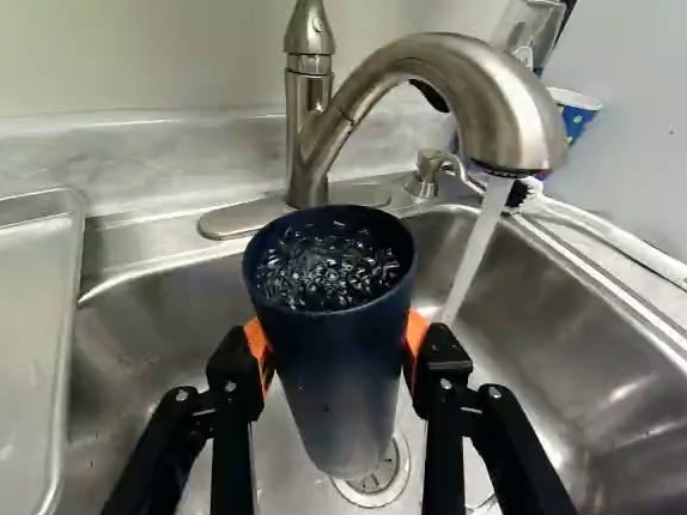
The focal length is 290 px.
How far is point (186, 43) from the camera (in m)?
0.298
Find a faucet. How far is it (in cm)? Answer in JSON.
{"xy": [504, 108], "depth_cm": 14.0}
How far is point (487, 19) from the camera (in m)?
0.425
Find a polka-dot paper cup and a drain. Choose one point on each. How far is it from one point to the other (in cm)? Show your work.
Polka-dot paper cup: pixel (578, 108), depth: about 36.7 cm
Drain: pixel (370, 491), depth: about 35.3 cm
Difference across the image: about 55.6 cm
Depth difference = 36.7 - 35.3 = 1.4 cm
Distance = sqrt(difference across the image^2 + depth difference^2) = sqrt(55.6^2 + 1.4^2) = 55.6 cm
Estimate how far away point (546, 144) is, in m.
0.138
